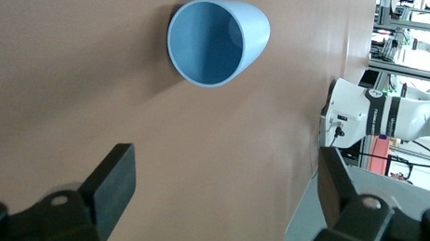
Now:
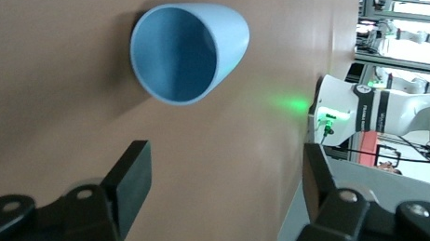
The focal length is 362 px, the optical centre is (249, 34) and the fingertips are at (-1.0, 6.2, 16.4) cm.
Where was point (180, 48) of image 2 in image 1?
[210, 38]
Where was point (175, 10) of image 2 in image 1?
[208, 4]
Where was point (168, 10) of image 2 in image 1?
[202, 4]
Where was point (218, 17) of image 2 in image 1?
[244, 12]
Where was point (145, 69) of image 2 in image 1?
[179, 55]
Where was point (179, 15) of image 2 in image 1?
[211, 9]
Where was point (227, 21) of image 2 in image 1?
[252, 17]
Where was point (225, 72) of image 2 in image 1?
[249, 60]
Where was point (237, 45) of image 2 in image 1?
[260, 39]
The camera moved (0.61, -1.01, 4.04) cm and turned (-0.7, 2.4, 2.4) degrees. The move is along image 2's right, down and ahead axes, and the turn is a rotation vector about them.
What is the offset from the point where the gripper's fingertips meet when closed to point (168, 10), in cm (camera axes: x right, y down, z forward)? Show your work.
Match in image 1: (202, 4)
Lens distortion: small
With the camera's turn undone = (202, 4) rotated by (0.7, -2.4, -2.4) degrees = (185, 2)
Parallax in x = 185 − 168 = 17 px
Pixels from centre = 185 − 249 = -64 px
Depth = (focal length × move right − pixels from centre × move ahead) / parallax = (362 × 0.61 − (-64) × 4.04) / 17 = (220.82 − (-258.56)) / 17 = 479.38 / 17 = 28.2 cm
Right of the camera = (x − centre x) × depth / focal length = (168 − 249) × 28.2 / 362 = -6.3 cm
Down from the camera = (y − centre y) × depth / focal length = (10 − 34) × 28.2 / 362 = -1.9 cm
Offset = (right, down, depth) − fingertips = (-6.3, -1.9, 28.2) − (-1.0, 6.2, 16.4) = (-5.3, -8.1, 11.8) cm
Between the fingers? no
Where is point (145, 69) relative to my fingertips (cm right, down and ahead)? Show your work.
Match in image 1: (179, 55)
Lens distortion: small
With the camera's turn undone = (179, 55) rotated by (0.7, -2.4, -2.4) degrees = (164, 54)
Parallax in x = 164 − 145 = 19 px
Pixels from centre = 164 − 249 = -85 px
Depth = (focal length × move right − pixels from centre × move ahead) / parallax = (362 × 0.61 − (-85) × 4.04) / 19 = (220.82 − (-343.4)) / 19 = 564.22 / 19 = 29.7 cm
Right of the camera = (x − centre x) × depth / focal length = (145 − 249) × 29.7 / 362 = -8.5 cm
Down from the camera = (y − centre y) × depth / focal length = (69 − 34) × 29.7 / 362 = 2.9 cm
Offset = (right, down, depth) − fingertips = (-8.5, 2.9, 29.7) − (-1.0, 6.2, 16.4) = (-7.5, -3.3, 13.3) cm
Between the fingers? no
